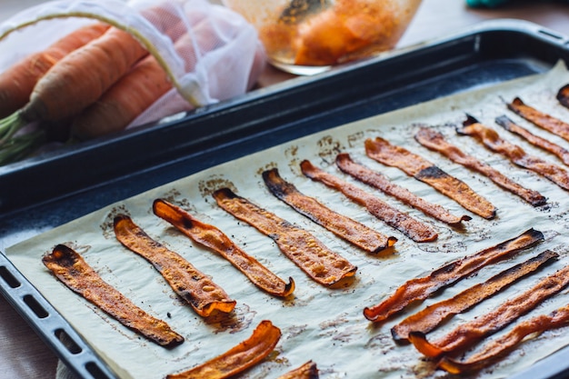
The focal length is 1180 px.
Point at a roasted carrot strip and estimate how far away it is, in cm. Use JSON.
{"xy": [449, 274], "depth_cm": 72.6}
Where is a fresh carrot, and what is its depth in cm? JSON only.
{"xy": [139, 87], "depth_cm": 93.8}
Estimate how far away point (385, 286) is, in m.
0.725
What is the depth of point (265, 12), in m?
1.009
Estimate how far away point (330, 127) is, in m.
0.909
